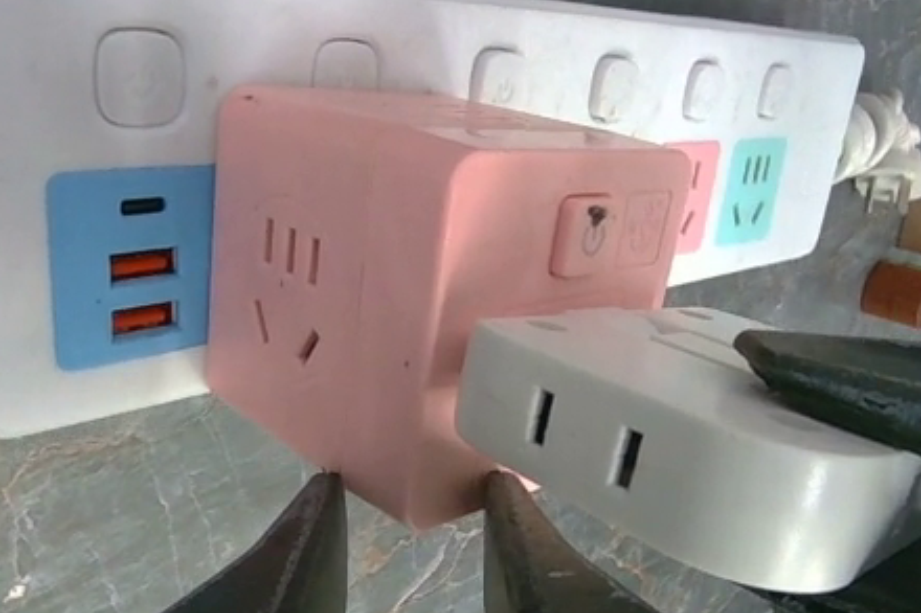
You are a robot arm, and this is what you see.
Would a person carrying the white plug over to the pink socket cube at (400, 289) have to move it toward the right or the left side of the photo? left
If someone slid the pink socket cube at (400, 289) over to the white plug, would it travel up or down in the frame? down
